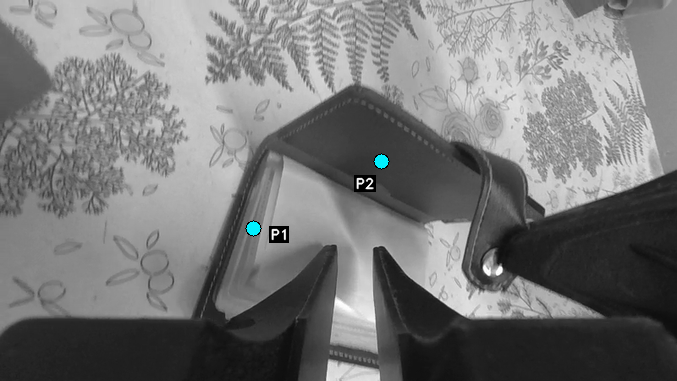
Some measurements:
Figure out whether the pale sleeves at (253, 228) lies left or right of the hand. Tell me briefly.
Hmm, left.
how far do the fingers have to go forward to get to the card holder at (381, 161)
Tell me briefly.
2.2 cm or so.
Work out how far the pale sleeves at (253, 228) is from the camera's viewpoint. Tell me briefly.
Around 14.4 cm.
